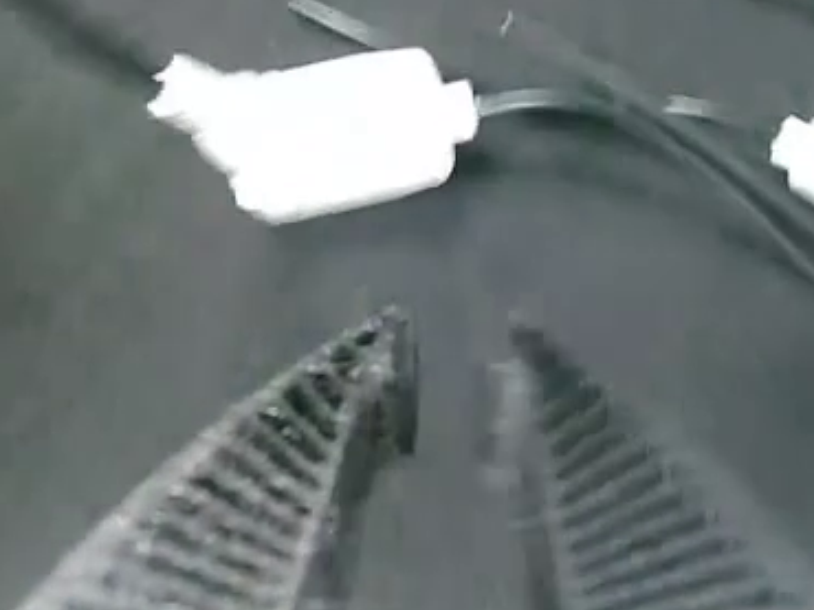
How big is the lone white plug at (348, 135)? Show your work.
Real size ≈ 7.1 cm
Edges: (193, 140), (477, 132)
Size in pixels = √((477 − 193)² + (140 − 132)²) = 284 px
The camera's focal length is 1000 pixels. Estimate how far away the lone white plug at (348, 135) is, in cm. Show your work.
Distance from the camera = focal length × real size ÷ size in pixels = 1000 × 7.1 ÷ 284 = 25.0 cm
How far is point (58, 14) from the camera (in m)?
0.256
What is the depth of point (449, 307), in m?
0.243
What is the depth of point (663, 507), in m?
0.095
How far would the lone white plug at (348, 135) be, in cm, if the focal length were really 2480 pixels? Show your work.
Distance from the camera = focal length × real size ÷ size in pixels = 2480 × 7.1 ÷ 284 = 62.0 cm
